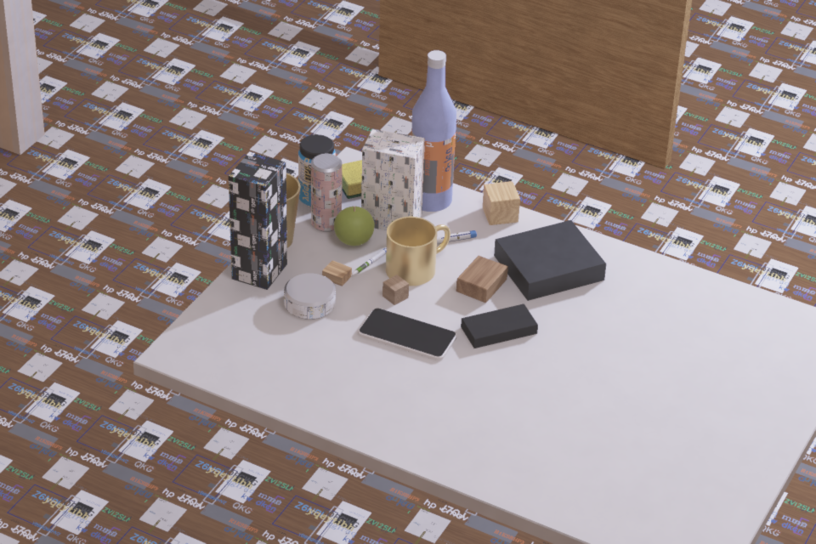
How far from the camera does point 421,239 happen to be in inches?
139.21

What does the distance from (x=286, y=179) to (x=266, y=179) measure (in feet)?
0.626

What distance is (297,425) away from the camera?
10.594 ft

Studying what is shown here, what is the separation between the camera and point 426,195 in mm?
3640

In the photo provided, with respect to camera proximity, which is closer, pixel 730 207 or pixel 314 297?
pixel 314 297

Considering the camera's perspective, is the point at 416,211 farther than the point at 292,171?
No

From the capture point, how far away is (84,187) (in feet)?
16.770

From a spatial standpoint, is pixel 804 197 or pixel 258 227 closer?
pixel 258 227

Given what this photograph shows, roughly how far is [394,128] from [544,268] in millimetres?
1907

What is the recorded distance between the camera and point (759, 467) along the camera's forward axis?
3185mm

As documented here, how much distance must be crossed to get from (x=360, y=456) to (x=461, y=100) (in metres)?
2.367

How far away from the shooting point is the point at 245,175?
11.045ft

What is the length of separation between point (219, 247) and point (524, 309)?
1647 millimetres

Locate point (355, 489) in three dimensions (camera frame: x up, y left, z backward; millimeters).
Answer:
(-450, 108, -4332)

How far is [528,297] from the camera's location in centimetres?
347.2

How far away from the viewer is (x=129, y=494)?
430.2 cm

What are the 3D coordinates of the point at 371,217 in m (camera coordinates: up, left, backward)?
(0.093, 0.063, -3.560)

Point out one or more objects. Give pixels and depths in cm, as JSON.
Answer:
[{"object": "pen", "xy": [370, 262], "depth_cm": 353.5}]
